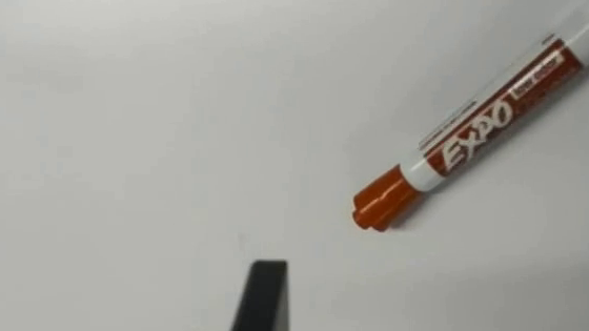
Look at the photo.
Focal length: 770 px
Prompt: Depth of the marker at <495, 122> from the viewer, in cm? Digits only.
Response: 27.9

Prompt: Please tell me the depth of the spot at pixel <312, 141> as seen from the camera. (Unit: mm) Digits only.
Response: 318

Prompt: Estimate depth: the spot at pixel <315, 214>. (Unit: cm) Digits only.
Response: 32.4

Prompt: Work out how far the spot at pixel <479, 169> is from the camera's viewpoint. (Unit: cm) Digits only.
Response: 29.6

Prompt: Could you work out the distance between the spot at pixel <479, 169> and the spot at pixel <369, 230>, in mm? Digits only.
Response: 52

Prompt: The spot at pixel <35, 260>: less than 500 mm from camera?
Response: yes

